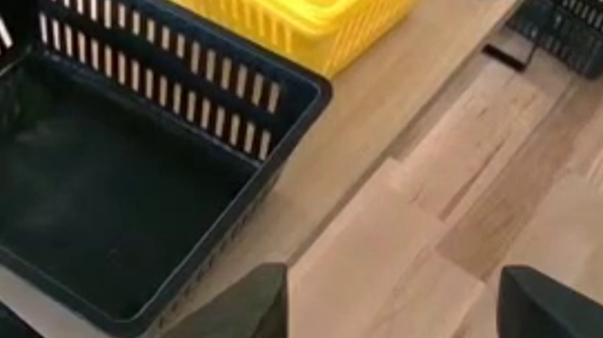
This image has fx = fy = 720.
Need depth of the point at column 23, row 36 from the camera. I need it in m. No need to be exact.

0.31 metres

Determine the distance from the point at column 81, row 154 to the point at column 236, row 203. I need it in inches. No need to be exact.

4 inches

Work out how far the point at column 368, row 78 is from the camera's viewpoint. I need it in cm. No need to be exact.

33 centimetres

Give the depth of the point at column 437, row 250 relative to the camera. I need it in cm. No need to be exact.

45 centimetres

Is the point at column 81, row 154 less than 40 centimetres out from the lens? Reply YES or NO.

YES

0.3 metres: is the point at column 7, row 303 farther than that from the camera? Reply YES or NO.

NO

